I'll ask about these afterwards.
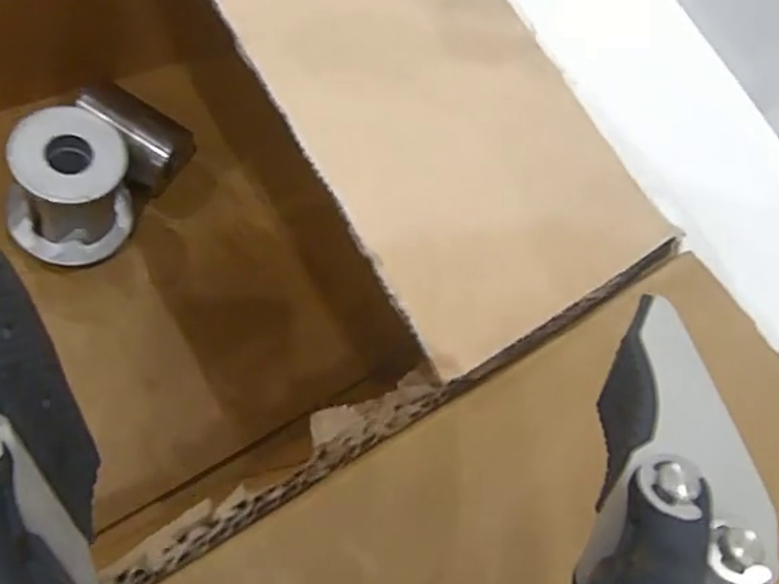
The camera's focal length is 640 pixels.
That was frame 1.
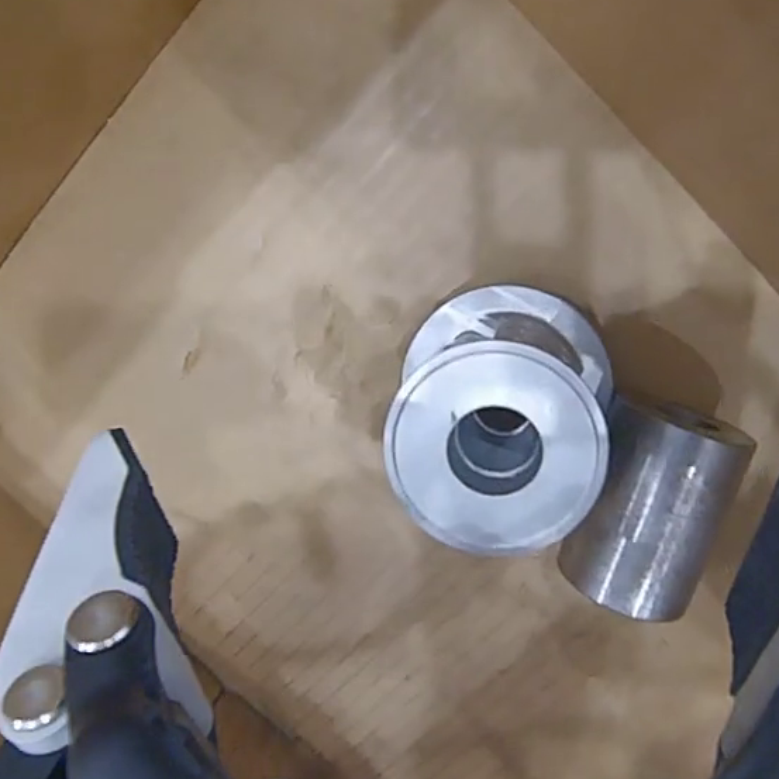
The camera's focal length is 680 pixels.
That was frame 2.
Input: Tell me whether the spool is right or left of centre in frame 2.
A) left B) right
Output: B
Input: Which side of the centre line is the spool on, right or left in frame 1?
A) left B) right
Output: A
